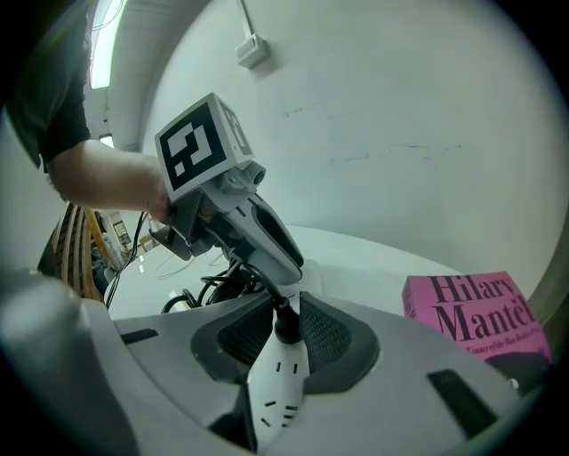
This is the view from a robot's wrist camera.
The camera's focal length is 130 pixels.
- depth from camera for the spot at (308, 111)
Round it.
- 27 cm
- Does the camera see the spot at (320, 173) from a shorter distance than the spot at (253, 169)? Reply YES or NO.
- NO
- Could you check which is nearer to the camera, the spot at (255, 102) or the spot at (234, 145)?
- the spot at (234, 145)
- Compute the depth of the spot at (185, 283) in camera coordinates. Round it.
- 25 cm
- I want to know how far the spot at (187, 154) is from the camera. Round it.
- 8 cm
